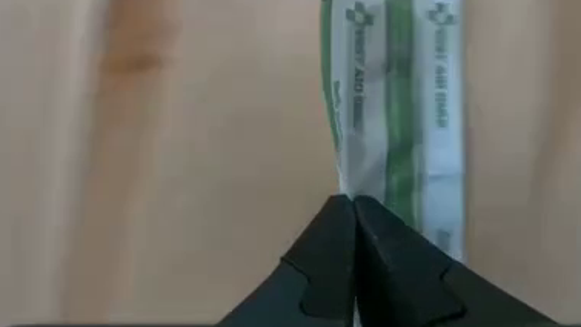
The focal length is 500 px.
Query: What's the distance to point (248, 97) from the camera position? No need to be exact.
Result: 0.11 m
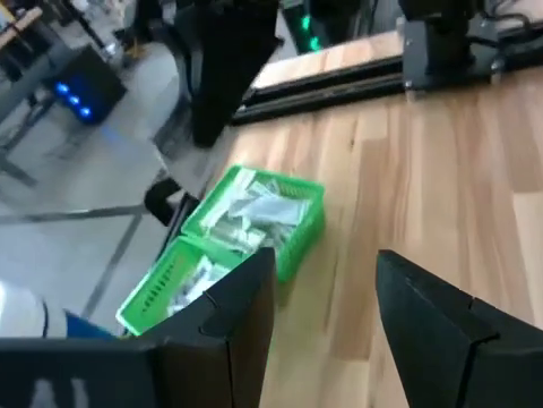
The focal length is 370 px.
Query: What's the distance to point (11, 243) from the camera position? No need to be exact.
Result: 2.66 m
